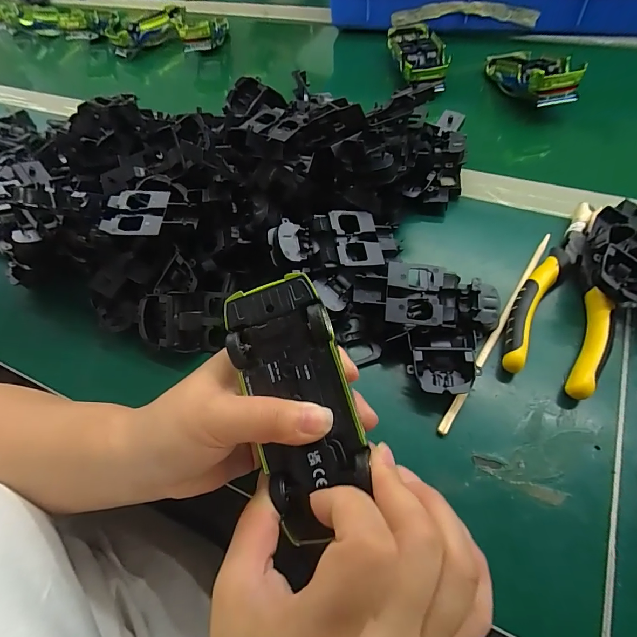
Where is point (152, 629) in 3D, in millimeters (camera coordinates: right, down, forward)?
(-105, 197, 243)

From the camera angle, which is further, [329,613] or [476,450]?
[476,450]

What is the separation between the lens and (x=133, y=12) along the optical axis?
733 mm

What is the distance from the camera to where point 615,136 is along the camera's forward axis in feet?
1.936

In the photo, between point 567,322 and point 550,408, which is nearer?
point 550,408

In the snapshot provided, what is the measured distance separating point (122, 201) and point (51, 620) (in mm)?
257

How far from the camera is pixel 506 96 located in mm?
438

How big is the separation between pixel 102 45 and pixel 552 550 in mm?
889

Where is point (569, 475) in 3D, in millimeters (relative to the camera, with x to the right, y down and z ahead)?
(142, 89, 216)

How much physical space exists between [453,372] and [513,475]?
6.7 cm

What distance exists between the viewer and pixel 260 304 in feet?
0.659

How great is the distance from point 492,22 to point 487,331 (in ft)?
1.553

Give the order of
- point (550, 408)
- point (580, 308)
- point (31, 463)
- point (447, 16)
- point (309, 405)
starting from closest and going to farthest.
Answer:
1. point (309, 405)
2. point (31, 463)
3. point (550, 408)
4. point (580, 308)
5. point (447, 16)

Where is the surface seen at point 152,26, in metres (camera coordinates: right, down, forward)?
(-0.261, -0.459, 0.602)

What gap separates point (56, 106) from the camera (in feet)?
1.731

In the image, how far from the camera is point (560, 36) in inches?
18.92

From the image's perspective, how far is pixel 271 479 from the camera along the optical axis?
191 mm

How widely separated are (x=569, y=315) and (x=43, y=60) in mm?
979

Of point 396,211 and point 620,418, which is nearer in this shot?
point 620,418

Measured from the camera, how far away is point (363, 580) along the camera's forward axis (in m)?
0.117

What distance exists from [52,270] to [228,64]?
52.5 centimetres

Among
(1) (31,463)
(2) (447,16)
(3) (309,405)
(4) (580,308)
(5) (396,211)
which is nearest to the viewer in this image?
(3) (309,405)

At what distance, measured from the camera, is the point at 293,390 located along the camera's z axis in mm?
192
